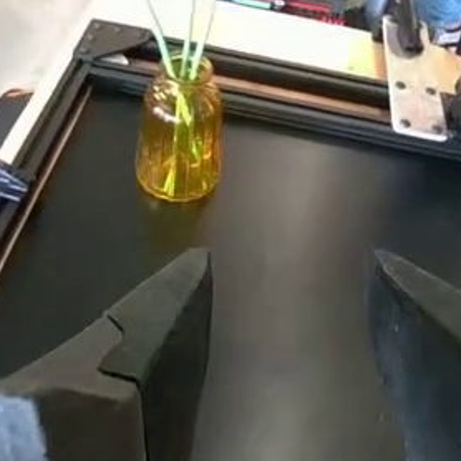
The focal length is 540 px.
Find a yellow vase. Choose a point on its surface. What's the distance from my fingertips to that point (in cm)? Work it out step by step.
Where the fingertips would meet: at (295, 278), depth: about 11.0 cm
Yellow vase: at (178, 153), depth: about 39.0 cm
Forward = object depth - fingertip depth = 39.0 - 11.0 = 28.0 cm
Right of the fingertips: about -5.9 cm
Down from the fingertips: about -4.1 cm
Straight-line distance = sqrt(forward^2 + right^2 + down^2) = sqrt(28.0^2 + (-5.9)^2 + (-4.1)^2) = 28.9 cm
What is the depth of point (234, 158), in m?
0.464
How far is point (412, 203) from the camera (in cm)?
45.9
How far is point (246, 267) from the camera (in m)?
0.394
